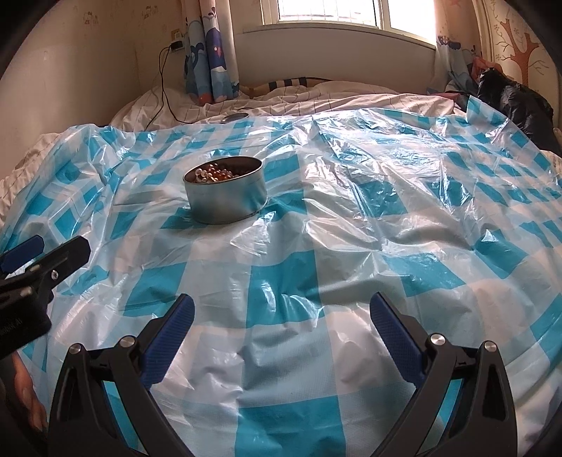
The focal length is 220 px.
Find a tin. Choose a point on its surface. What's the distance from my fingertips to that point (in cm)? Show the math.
Where the fingertips would meet: pixel (284, 295), depth ≈ 12.9 cm
Tin: pixel (224, 200), depth ≈ 21.7 cm
Forward = object depth - fingertip depth = 21.7 - 12.9 = 8.8 cm
Right of the fingertips ≈ -6.1 cm
Down from the fingertips ≈ -7.3 cm
Straight-line distance = √(forward² + right² + down²) = √(8.8² + (-6.1)² + (-7.3)²) = 13.0 cm
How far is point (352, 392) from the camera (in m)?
0.08
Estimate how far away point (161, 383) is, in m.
0.09
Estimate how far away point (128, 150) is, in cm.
49.0
